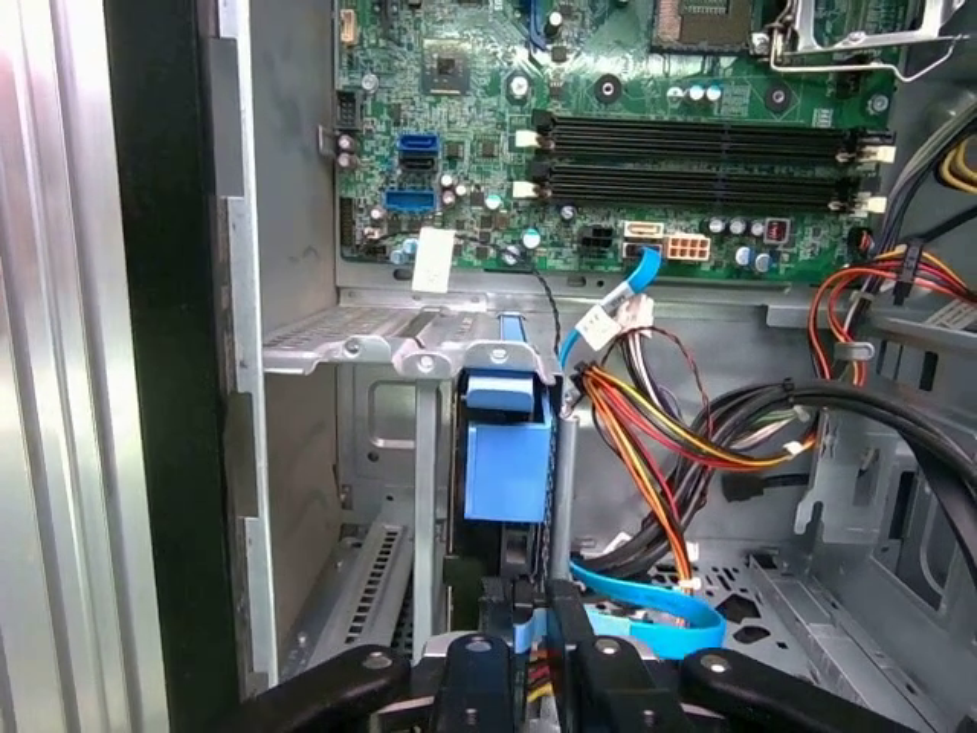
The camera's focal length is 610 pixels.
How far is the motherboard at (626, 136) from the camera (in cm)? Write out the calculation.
Real span ≈ 23.9 cm
Opposite edges: (336, 129), (890, 144)
Span in pixels = sqrt((890 - 336)^2 + (144 - 129)^2) = 554 px
Depth = focal length * real span / span in pixels = 610 * 23.9 / 554 = 26.3 cm
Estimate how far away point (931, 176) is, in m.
0.282
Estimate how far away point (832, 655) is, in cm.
24.0
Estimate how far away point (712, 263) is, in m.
0.282
